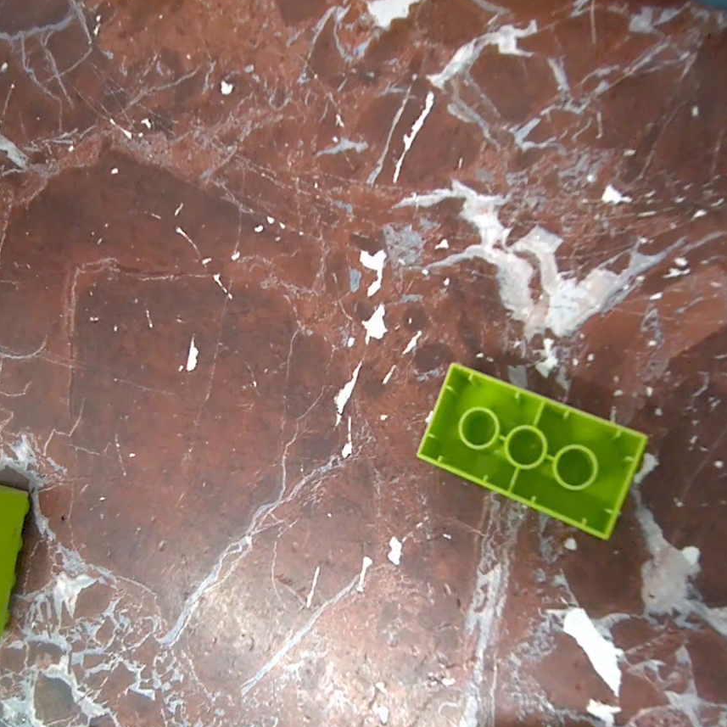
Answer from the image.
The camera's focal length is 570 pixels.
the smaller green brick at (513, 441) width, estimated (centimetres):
3.2
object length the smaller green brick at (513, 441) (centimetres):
6.5
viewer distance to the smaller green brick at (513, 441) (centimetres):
18.7
